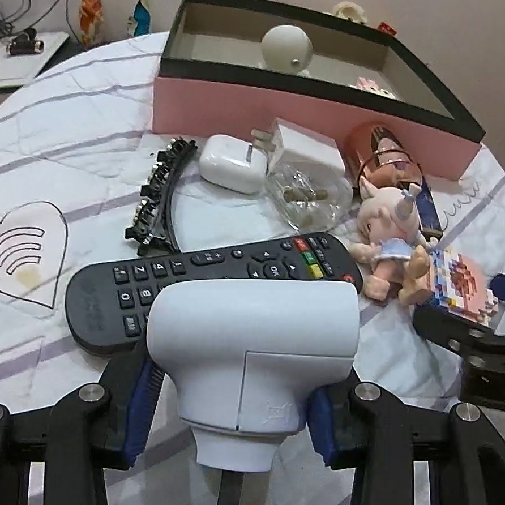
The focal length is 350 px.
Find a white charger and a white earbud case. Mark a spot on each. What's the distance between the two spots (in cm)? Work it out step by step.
White charger: at (302, 146), depth ≈ 21.9 cm
White earbud case: at (230, 163), depth ≈ 20.7 cm
Gap in the image plane ≈ 5.0 cm
Depth gap = 21.9 - 20.7 = 1.2 cm
Total distance = √(gap in the image plane² + depth gap²) = √(5.0² + 1.2²) = 5.1 cm
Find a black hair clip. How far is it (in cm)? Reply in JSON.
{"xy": [157, 198], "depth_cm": 19.1}
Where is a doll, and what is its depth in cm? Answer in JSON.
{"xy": [393, 232], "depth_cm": 18.8}
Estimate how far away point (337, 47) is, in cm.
39.3
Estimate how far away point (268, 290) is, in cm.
8.6
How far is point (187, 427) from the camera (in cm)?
12.4
